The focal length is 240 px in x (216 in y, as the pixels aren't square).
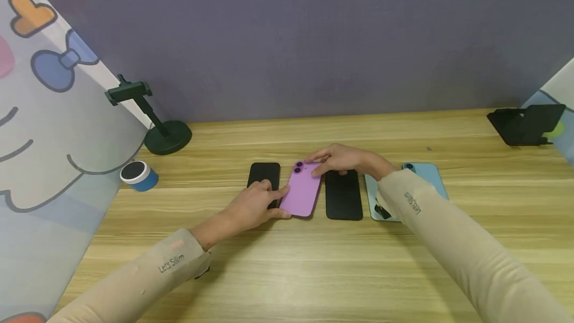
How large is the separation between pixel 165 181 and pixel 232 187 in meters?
0.175

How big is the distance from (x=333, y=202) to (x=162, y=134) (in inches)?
19.17

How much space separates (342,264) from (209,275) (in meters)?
0.239

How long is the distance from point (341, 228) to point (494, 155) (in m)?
0.395

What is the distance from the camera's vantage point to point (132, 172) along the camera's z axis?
1.734ft

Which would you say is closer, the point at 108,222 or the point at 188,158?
the point at 108,222

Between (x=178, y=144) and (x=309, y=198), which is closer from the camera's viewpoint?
(x=309, y=198)

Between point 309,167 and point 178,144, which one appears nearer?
point 309,167

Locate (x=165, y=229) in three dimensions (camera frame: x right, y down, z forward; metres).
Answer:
(-0.254, 0.158, 0.504)

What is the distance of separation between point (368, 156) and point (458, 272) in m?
0.213

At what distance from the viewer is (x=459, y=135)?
1.933ft

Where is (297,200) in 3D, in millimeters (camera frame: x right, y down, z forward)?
(20, 90, 506)

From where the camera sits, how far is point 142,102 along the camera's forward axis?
55.1 centimetres

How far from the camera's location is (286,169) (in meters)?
0.574

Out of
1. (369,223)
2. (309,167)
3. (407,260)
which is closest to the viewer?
(407,260)

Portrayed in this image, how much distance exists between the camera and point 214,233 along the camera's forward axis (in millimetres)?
385

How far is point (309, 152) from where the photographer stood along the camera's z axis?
596mm

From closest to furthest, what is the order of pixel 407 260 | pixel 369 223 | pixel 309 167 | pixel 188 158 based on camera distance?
pixel 407 260 < pixel 369 223 < pixel 309 167 < pixel 188 158

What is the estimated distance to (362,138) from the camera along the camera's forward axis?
611mm

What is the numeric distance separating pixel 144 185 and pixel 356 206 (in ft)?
1.570

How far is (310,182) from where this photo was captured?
0.530 metres

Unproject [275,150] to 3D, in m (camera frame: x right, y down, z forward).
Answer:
(-0.030, -0.031, 0.612)

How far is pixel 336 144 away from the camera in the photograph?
0.509 meters
